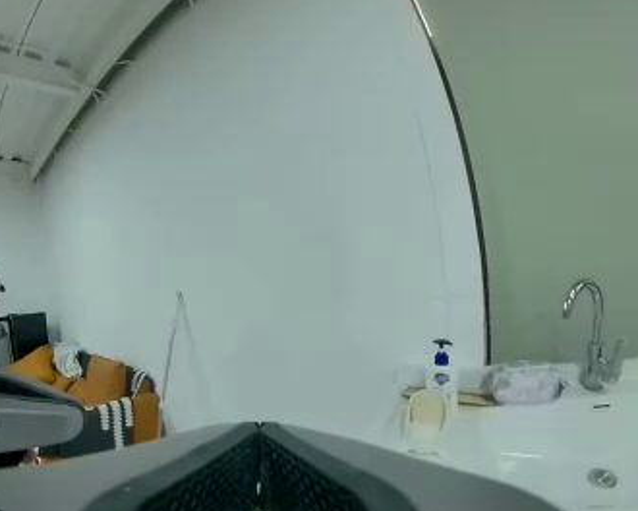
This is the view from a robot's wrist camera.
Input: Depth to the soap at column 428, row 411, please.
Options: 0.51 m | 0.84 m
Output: 0.51 m
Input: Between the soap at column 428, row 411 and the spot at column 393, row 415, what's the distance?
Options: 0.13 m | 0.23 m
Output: 0.13 m
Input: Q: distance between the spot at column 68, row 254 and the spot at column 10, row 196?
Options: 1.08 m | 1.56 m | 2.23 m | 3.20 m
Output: 1.56 m
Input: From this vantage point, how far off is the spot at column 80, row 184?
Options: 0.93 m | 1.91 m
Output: 1.91 m
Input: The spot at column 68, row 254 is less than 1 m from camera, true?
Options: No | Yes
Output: No
